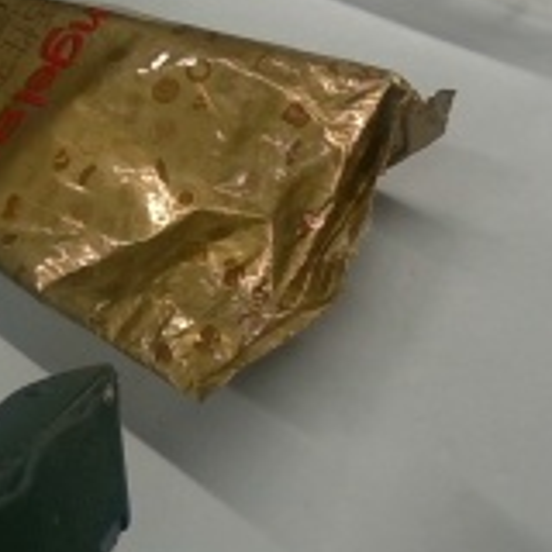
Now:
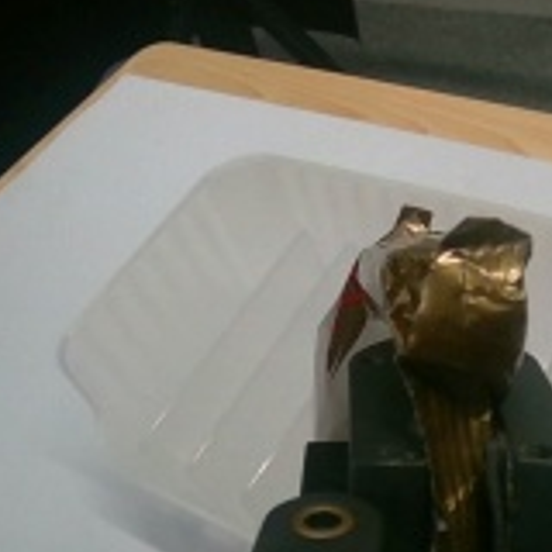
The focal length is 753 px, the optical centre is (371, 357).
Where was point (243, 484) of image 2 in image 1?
out of view
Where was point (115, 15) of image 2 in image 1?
out of view
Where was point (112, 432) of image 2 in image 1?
out of view
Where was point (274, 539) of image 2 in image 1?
on the gripper
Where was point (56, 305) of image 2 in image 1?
out of view
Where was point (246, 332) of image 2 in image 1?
out of view
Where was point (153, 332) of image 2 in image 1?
out of view
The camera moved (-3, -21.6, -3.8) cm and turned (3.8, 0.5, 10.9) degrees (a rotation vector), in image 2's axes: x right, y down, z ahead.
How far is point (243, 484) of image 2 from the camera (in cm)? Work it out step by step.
In image 1: out of view, so can't triangulate
Depth by eye ≈ 28.2 cm
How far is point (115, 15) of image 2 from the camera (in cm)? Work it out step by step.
In image 1: out of view, so can't triangulate
Depth by eye ≈ 116.4 cm
